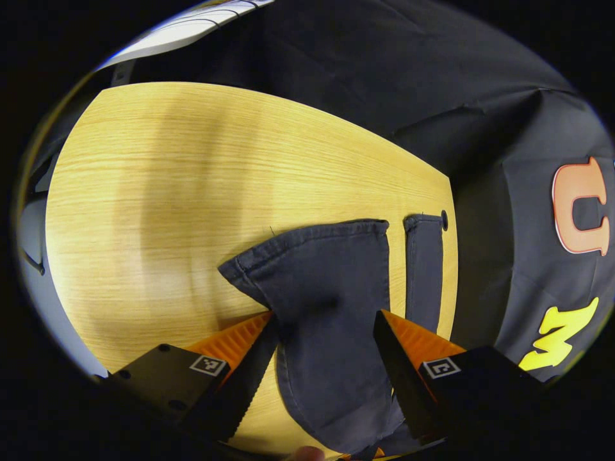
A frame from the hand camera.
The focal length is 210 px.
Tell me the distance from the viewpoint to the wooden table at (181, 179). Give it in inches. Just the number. 4.6
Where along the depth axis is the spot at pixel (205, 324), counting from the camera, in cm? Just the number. 11.6
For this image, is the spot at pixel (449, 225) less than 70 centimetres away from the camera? yes
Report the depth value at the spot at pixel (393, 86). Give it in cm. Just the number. 42.3
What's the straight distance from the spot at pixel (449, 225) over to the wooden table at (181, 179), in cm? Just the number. 57.5
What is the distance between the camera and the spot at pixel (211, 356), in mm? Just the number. 74
